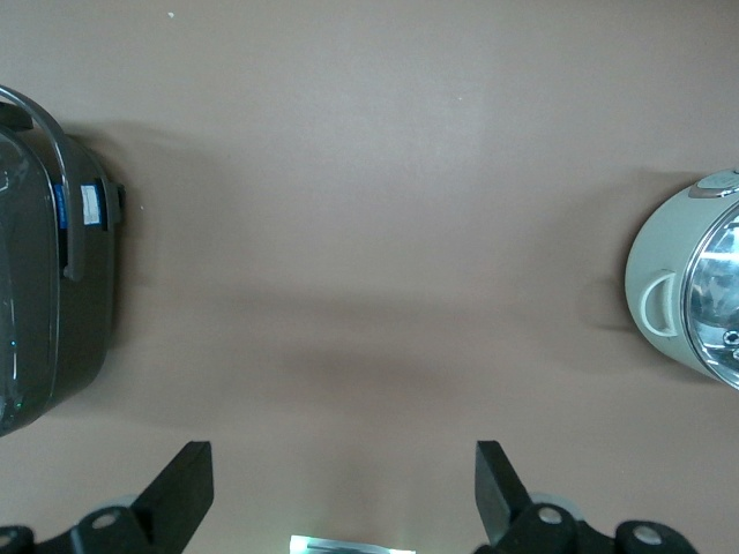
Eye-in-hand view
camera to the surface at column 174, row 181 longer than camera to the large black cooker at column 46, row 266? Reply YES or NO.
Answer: YES.
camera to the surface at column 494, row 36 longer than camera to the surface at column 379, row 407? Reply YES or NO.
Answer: NO.
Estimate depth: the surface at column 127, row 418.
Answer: Around 651 millimeters.
